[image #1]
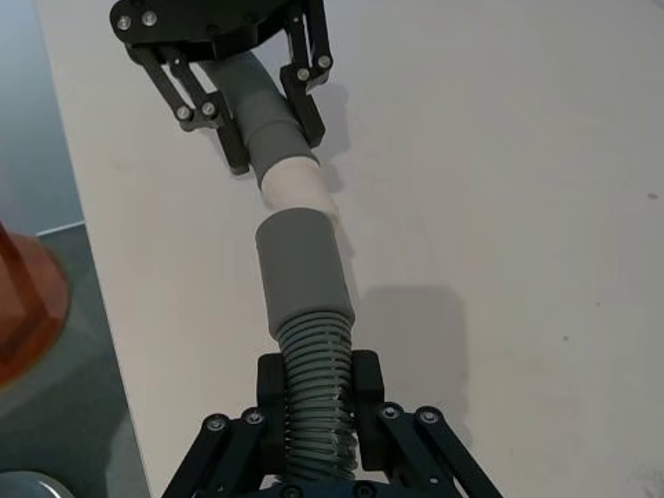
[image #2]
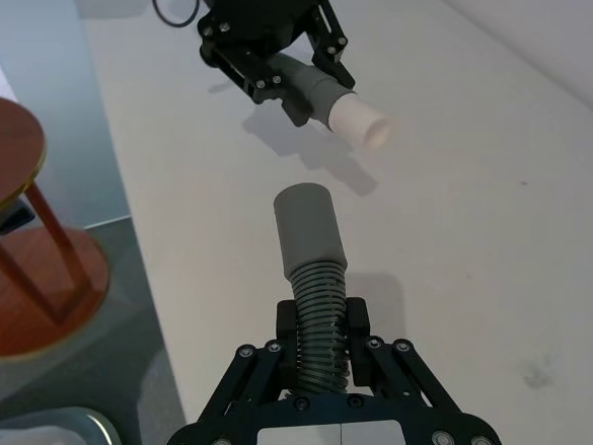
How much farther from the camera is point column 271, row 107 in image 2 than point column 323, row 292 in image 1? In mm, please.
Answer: 189 mm
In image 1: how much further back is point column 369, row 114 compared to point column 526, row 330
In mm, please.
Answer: approximately 94 mm
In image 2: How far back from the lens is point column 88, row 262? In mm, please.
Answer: approximately 1035 mm
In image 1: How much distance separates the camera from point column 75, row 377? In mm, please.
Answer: approximately 934 mm
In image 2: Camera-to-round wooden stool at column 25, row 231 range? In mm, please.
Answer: approximately 1074 mm
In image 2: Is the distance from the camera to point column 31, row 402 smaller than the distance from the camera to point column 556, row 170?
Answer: no
